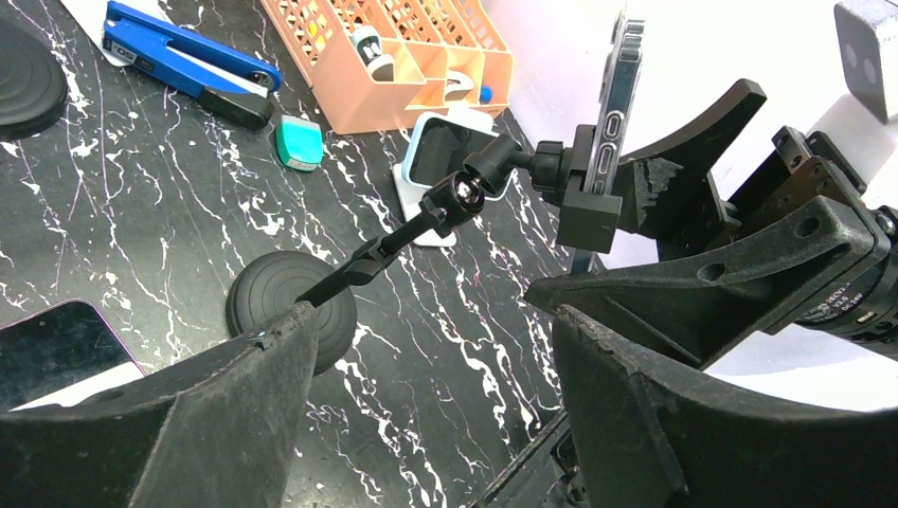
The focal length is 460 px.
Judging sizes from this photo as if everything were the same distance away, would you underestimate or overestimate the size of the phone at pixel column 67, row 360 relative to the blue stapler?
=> overestimate
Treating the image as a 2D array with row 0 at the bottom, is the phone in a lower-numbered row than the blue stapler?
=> yes
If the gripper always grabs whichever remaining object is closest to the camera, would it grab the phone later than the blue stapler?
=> no
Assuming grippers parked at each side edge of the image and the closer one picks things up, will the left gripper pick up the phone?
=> yes
